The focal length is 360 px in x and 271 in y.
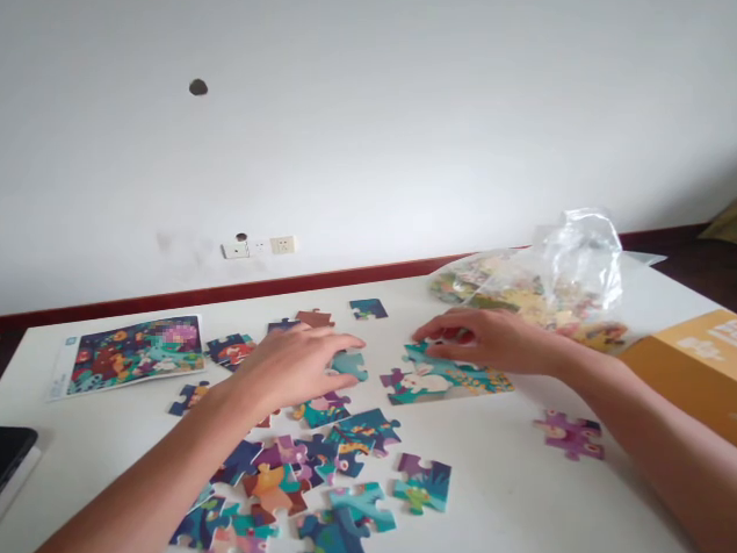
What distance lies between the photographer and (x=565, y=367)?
334mm

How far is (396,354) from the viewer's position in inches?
16.67

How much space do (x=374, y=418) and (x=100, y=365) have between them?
1.088 feet

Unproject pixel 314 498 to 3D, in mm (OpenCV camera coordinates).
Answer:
(-42, 243, 266)

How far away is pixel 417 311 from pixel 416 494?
27.8cm

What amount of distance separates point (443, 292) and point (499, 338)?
0.534 ft

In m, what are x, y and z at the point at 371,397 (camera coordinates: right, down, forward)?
(0.004, 0.167, 0.363)

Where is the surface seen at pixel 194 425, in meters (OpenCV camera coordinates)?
(-0.128, 0.145, 0.233)

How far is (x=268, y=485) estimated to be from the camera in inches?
10.53

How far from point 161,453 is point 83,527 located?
0.067 metres

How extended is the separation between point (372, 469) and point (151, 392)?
253mm

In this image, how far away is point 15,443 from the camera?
0.243 metres

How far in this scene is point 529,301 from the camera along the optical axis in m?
0.460

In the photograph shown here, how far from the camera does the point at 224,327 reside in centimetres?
43.7

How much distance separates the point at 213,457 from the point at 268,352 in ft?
0.382

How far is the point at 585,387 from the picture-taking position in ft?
1.061

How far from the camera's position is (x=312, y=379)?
12.10 inches

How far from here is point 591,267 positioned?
510mm
